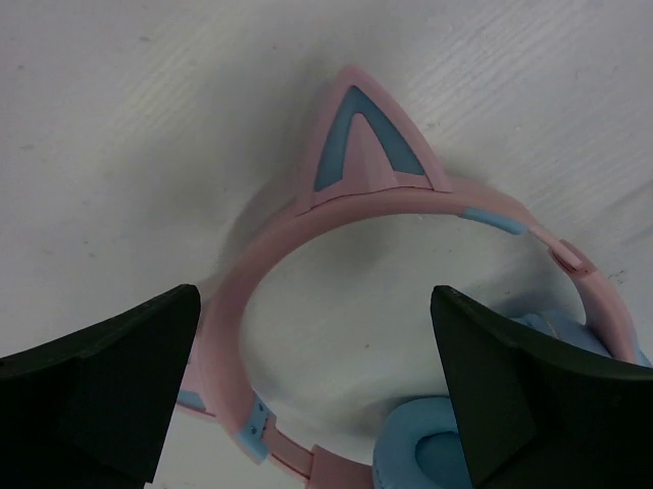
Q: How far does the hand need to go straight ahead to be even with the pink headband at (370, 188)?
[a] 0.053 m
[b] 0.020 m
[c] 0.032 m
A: b
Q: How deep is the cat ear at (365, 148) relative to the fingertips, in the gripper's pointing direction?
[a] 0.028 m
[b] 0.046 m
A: a
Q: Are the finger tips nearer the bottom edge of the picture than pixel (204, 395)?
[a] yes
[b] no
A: b
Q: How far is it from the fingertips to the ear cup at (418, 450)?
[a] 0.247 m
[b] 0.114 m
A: b
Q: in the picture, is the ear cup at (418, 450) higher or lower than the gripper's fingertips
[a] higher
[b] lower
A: b
